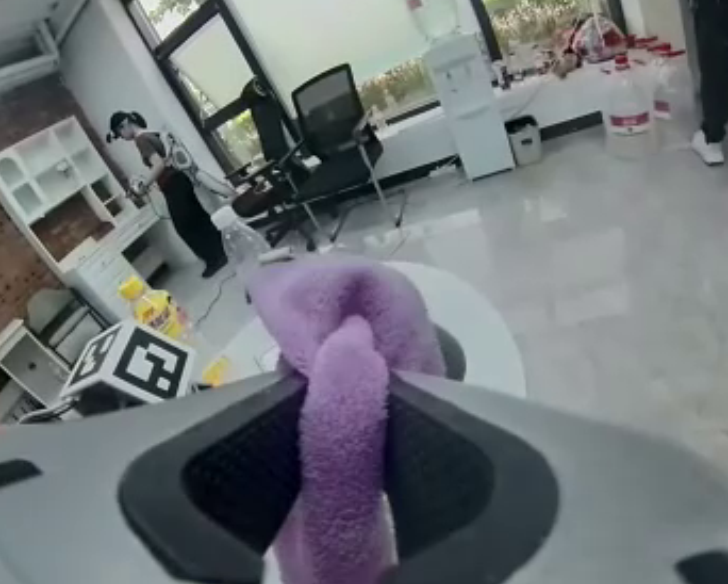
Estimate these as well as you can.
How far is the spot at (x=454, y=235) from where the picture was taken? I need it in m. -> Approximately 1.607m.
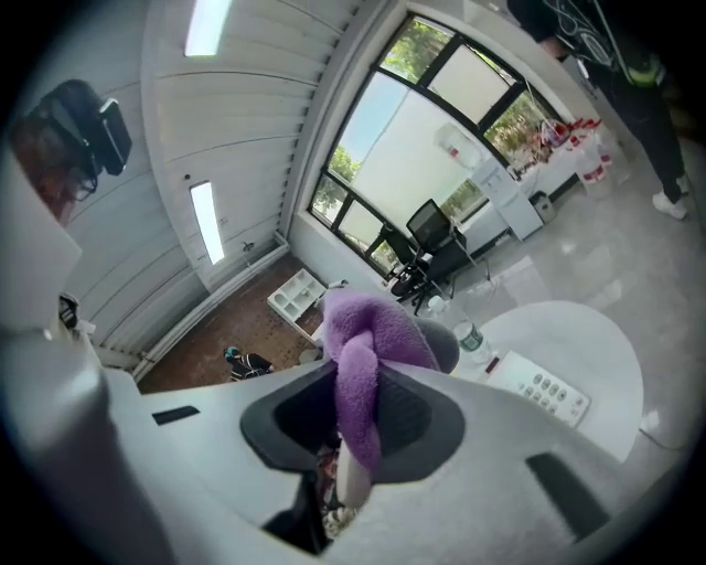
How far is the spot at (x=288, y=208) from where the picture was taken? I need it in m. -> Approximately 2.891m.
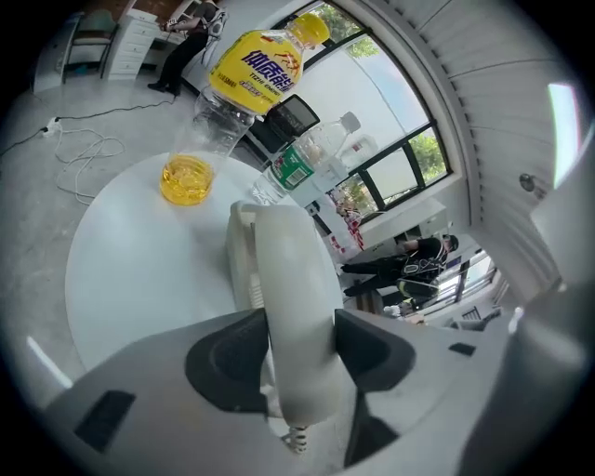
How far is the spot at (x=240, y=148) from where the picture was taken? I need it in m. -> Approximately 1.550m.
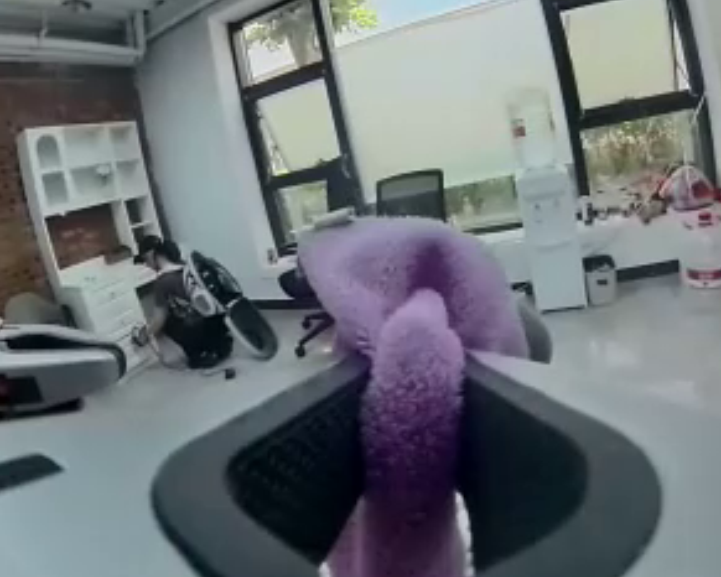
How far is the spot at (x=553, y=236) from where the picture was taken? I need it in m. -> Approximately 1.907m.
